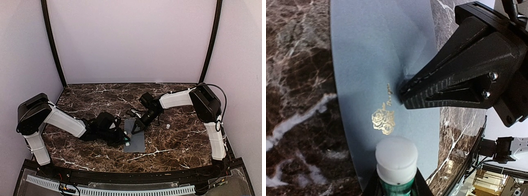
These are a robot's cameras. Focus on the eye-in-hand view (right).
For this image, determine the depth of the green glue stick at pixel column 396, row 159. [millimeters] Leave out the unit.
51
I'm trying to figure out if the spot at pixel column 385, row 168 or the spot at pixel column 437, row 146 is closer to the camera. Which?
spot at pixel column 385, row 168
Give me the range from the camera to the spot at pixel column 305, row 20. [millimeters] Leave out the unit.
51
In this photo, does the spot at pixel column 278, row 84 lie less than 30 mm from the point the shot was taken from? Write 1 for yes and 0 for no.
0
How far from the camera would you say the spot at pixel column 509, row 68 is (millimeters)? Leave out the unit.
63
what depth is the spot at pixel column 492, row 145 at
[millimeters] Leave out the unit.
379
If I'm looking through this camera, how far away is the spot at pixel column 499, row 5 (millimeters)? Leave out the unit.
71
